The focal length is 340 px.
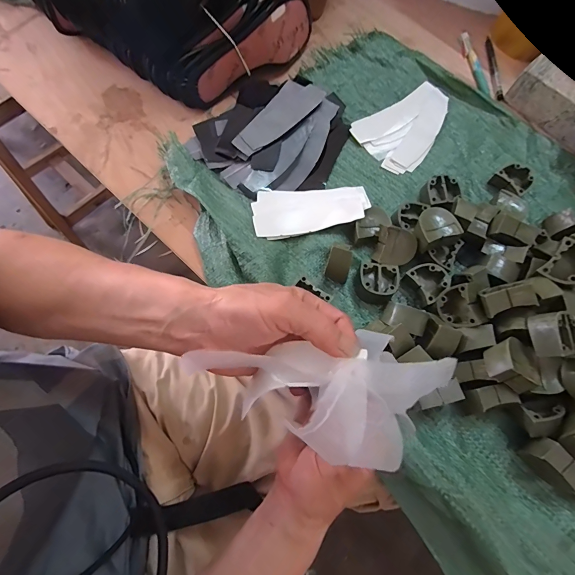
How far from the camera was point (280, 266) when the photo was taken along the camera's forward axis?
40.4 cm

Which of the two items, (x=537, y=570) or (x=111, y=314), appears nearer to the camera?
(x=111, y=314)

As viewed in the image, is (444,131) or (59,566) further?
(444,131)

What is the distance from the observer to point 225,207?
399 mm

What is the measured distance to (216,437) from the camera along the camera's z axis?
394mm

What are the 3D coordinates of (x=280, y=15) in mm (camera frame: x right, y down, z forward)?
(-10, -360, 452)

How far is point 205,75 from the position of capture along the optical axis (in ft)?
1.473

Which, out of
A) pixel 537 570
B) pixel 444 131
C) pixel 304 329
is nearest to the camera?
pixel 304 329

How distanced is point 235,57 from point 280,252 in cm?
27.7

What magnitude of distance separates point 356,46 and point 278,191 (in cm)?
28.7

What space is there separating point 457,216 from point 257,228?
231mm

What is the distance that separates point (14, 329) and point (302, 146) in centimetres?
36.5

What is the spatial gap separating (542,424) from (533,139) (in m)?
0.384

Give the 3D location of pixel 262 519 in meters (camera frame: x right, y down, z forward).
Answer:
(-0.022, 0.203, 0.299)

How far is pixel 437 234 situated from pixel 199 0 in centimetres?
42.9

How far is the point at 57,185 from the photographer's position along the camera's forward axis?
4.051 ft

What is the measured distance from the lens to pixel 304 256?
1.350ft

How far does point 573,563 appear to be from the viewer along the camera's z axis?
1.022ft

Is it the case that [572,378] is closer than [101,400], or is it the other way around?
[572,378]

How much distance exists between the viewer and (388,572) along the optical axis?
91.8cm

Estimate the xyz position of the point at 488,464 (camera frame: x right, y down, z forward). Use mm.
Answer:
(202, 178, 343)

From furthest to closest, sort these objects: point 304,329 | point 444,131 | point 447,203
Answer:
point 444,131 → point 447,203 → point 304,329

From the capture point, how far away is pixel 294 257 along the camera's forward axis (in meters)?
0.413
